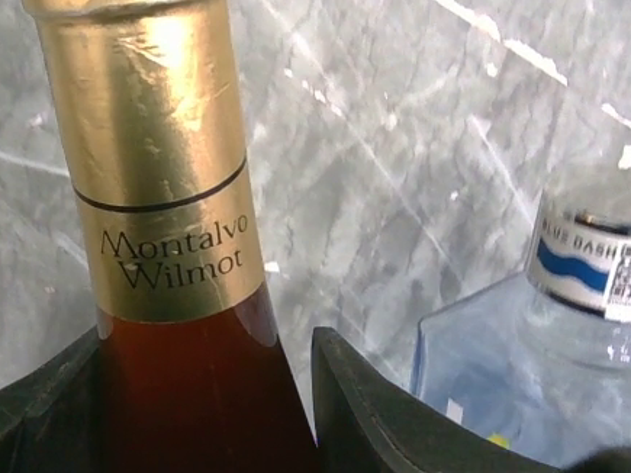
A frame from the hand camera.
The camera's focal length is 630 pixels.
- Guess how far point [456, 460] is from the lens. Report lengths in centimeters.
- 7.2 cm
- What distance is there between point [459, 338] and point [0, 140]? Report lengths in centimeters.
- 11.9 cm
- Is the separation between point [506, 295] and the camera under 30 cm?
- Yes
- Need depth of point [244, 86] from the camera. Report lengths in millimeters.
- 160 mm
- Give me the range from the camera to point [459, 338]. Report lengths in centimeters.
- 15.3 cm
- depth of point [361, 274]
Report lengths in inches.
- 7.6 in
